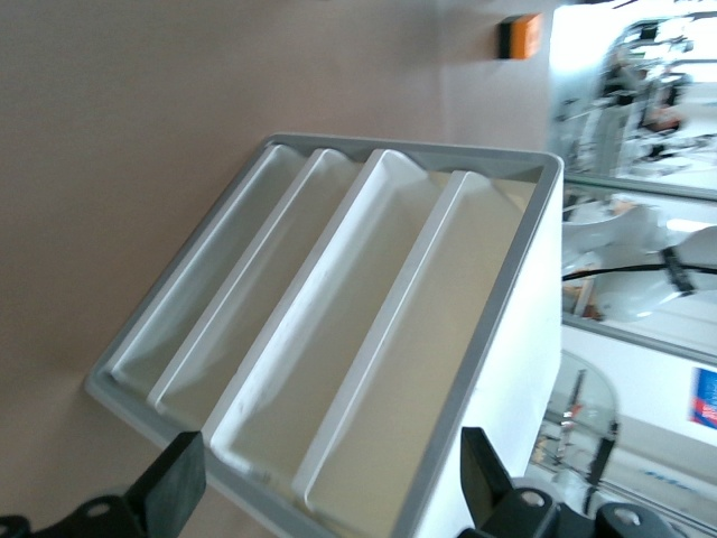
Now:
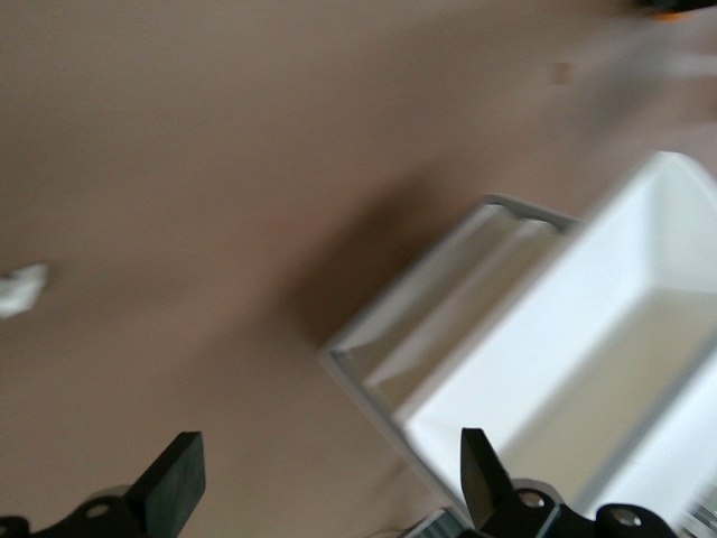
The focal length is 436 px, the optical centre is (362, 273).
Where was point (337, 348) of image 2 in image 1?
[108, 368]
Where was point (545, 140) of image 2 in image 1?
[321, 73]
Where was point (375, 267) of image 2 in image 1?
[137, 249]
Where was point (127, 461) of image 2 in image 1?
out of view
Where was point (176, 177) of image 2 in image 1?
out of view
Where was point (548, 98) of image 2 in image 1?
[311, 21]
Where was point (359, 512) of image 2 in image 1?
out of view
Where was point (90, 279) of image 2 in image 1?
out of view
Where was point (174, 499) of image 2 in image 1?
on the gripper
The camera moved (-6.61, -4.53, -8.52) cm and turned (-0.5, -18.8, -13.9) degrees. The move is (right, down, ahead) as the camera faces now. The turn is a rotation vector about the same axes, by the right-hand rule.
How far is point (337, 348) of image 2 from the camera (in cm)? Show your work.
Same point in image 1: (108, 368)
Lens distortion: small
With the camera's turn undone = (108, 368) rotated by (0.5, 18.8, 13.9) degrees = (261, 313)
Parallax in x = 261 − 337 = -76 px
Pixels from centre = 261 − 362 = -101 px
Depth = (focal length × move right − pixels from centre × move ahead) ÷ parallax = (436 × (-6.61) − (-101) × (-8.52)) ÷ (-76) = (-2881.96 − 860.52) ÷ (-76) = -3742.48 ÷ (-76) = 49.2 cm
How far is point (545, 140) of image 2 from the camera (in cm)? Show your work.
Same point in image 1: (321, 73)
Lens distortion: small
With the camera's turn undone = (321, 73) rotated by (0.5, 18.8, 13.9) degrees = (518, 73)
Parallax in y = 73 − 140 = -67 px
Pixels from centre = 73 − 273 = -200 px
Depth = (focal length × move down − pixels from centre × move ahead) ÷ parallax = (436 × (-4.53) − (-200) × (-8.52)) ÷ (-67) = (-1975.08 − 1704) ÷ (-67) = -3679.08 ÷ (-67) = 54.9 cm
